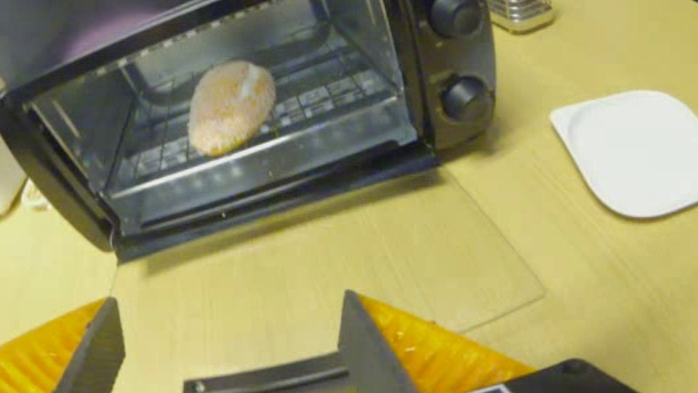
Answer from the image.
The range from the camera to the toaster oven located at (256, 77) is 29.7 centimeters.
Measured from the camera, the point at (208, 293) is 30.4 centimeters away.
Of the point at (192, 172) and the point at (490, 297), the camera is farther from the point at (192, 172).
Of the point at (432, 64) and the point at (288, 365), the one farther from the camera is the point at (432, 64).
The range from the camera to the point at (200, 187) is 32.9 centimeters.
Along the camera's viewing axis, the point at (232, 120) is 28.7 centimeters out.
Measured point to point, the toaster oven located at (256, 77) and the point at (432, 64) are 12.6 centimeters apart.
